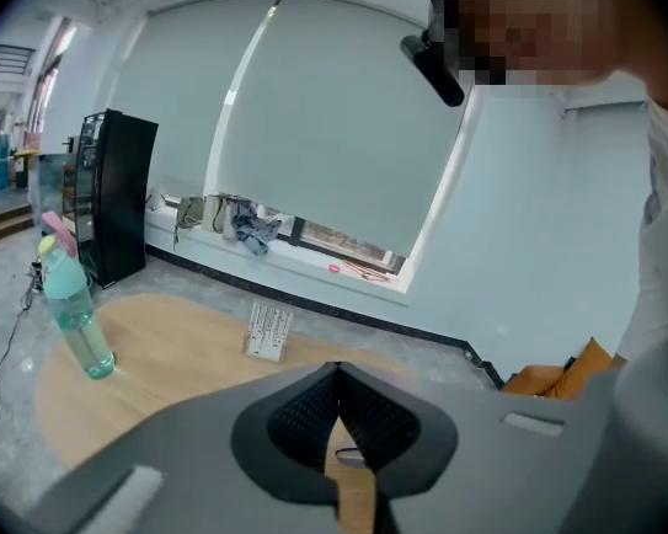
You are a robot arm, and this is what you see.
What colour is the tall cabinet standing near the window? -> The tall cabinet is black.
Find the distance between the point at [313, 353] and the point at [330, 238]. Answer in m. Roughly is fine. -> 1.3 m
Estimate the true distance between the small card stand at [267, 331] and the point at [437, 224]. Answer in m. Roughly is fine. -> 1.3 m
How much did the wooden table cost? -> I can't tell the table's price from a photo.
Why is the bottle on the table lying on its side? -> It isn't; it's standing upright.
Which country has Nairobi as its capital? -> Kenya
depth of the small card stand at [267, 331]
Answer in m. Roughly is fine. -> 0.4 m
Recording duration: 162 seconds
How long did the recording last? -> The recording lasted 162 seconds.
